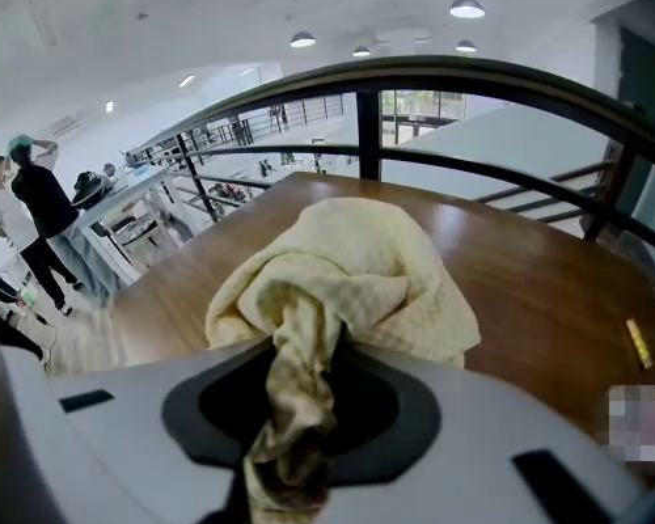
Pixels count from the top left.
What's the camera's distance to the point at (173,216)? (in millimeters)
Around 2155 millimeters.

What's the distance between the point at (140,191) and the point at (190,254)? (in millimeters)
Around 1293 millimeters.

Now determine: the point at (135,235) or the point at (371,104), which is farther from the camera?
The point at (135,235).

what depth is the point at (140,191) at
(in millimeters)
Around 975 millimeters.

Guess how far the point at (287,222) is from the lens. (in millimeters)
Around 385 millimeters.

